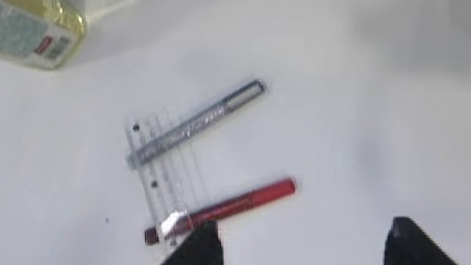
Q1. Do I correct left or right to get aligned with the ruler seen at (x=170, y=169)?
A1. Left.

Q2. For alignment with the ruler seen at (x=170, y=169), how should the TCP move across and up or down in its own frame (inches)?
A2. Left by 4.0 inches / down by 5.2 inches.

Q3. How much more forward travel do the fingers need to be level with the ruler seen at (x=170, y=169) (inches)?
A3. Approximately 10.6 inches.

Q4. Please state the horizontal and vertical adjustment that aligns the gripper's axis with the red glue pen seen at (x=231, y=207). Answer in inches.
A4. Left by 1.9 inches / down by 5.7 inches.

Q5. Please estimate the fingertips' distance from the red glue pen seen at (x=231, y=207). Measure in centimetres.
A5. Approximately 27.9 centimetres.

